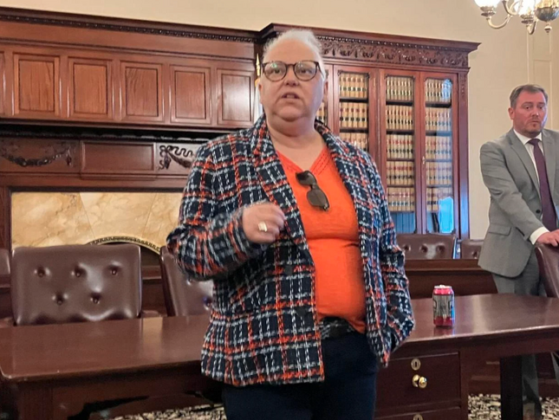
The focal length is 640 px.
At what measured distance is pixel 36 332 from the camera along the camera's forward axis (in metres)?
1.90

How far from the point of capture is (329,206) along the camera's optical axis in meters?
1.36

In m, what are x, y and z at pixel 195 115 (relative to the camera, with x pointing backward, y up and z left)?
(-5.93, 0.87, 0.78)

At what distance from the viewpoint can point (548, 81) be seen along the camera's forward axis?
7695 mm

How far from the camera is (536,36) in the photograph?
302 inches

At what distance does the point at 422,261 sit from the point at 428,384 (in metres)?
1.61

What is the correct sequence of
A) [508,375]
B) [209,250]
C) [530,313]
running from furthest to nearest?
[508,375], [530,313], [209,250]

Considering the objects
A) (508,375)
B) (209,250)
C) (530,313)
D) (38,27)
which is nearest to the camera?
(209,250)

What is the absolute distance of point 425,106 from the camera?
6659 mm

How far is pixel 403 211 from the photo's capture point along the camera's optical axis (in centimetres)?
663

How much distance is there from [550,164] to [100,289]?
215cm

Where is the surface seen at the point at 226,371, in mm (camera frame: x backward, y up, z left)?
(-1274, -321, 105)

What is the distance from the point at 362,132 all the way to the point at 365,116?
0.51 ft

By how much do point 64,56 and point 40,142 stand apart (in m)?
0.78

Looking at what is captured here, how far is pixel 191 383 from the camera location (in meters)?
1.53

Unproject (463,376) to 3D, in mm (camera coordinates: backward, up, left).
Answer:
(-1911, -492, -542)

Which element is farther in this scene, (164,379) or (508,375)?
(508,375)

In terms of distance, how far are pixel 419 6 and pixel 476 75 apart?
40.7 inches

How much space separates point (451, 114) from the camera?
267 inches

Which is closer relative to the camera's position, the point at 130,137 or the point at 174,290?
the point at 174,290

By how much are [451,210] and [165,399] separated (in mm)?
4251

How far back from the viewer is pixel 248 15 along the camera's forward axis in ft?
21.5

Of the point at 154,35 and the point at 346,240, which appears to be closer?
the point at 346,240
